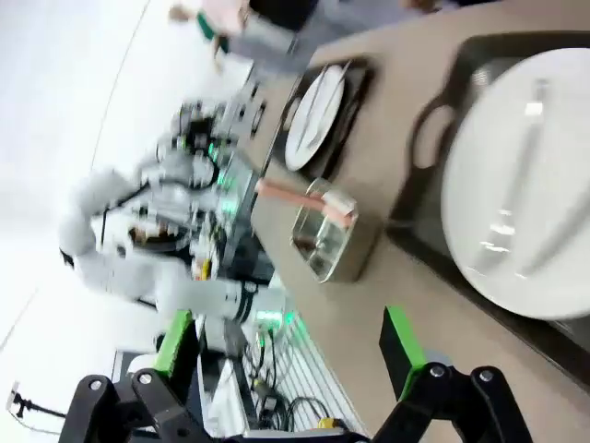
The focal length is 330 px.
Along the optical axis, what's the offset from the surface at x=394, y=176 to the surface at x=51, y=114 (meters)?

The surface at x=51, y=114 sits 2.88 m further back.

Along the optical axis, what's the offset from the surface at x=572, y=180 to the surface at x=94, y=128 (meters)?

The surface at x=94, y=128 sits 3.39 m further back.

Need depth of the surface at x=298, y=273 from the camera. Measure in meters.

The camera is 0.68 m from the surface at x=298, y=273.

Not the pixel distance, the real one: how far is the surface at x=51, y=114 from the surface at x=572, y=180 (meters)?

Close to 4.86 m.

